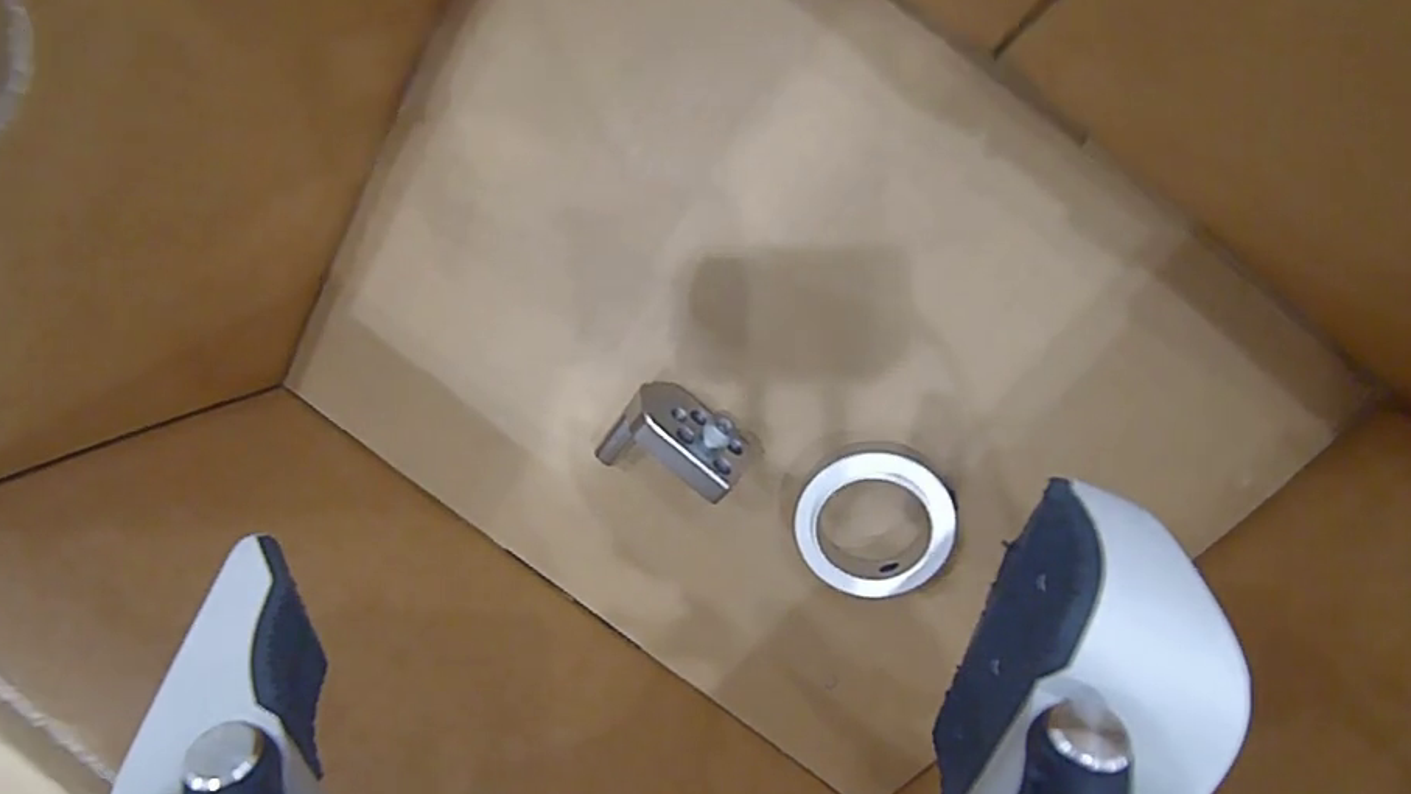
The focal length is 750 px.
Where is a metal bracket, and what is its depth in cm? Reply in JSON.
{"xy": [680, 441], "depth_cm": 23.6}
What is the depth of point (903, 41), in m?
0.199
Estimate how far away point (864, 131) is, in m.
0.209
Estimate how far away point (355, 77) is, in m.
0.213
